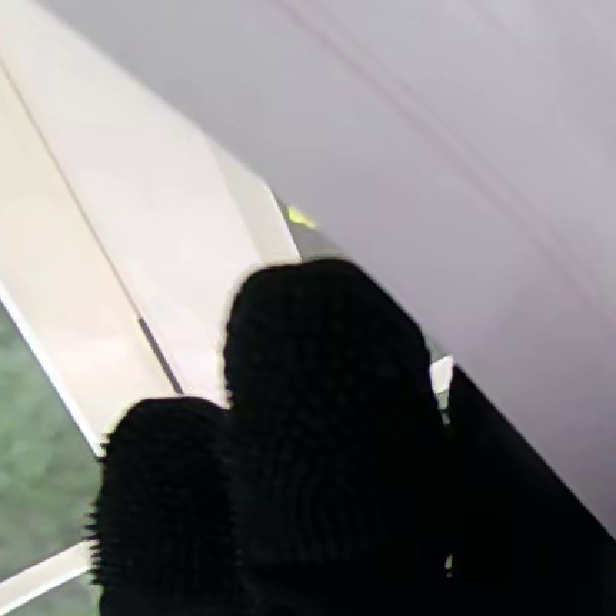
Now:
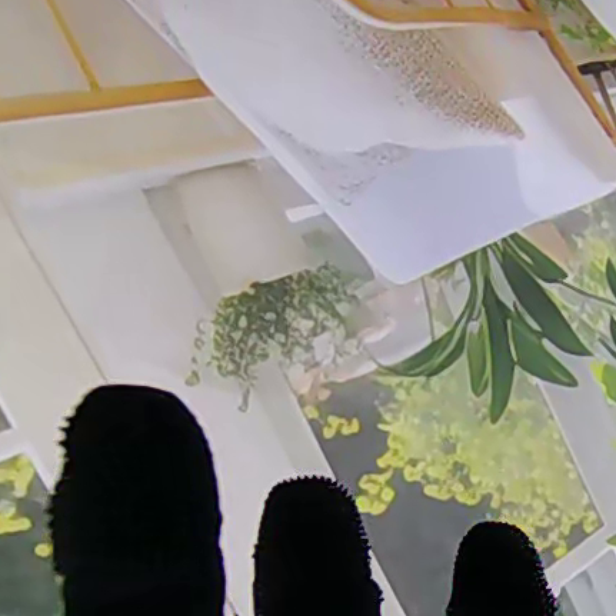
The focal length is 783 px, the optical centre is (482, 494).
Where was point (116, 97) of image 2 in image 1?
out of view
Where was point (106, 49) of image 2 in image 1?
out of view
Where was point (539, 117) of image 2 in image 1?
out of view
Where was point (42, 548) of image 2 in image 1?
out of view
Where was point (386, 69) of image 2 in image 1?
out of view
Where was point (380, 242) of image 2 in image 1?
out of view
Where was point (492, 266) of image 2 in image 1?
out of view
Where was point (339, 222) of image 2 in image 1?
out of view
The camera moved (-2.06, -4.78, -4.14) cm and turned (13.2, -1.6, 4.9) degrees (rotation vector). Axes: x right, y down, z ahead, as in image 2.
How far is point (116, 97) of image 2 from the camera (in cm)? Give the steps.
Same point in image 1: out of view, so can't triangulate
Estimated depth: about 42.1 cm
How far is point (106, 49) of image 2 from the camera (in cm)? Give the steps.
Same point in image 1: out of view, so can't triangulate
Estimated depth: about 42.0 cm
